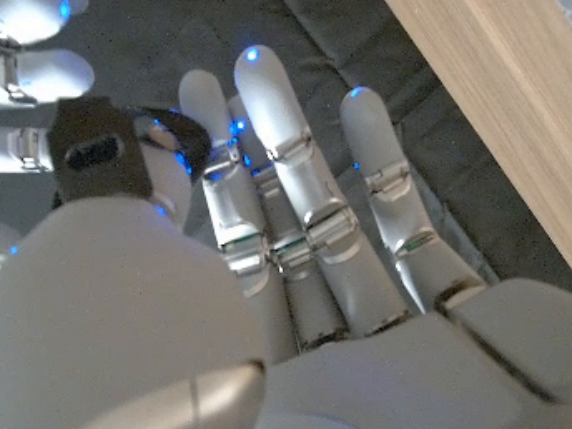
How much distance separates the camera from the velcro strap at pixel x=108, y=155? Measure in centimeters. The depth is 7.2 centimetres.
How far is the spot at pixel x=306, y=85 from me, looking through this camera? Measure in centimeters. 52.4 centimetres.
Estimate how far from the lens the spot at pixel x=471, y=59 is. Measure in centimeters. I'd say 35.0 centimetres.
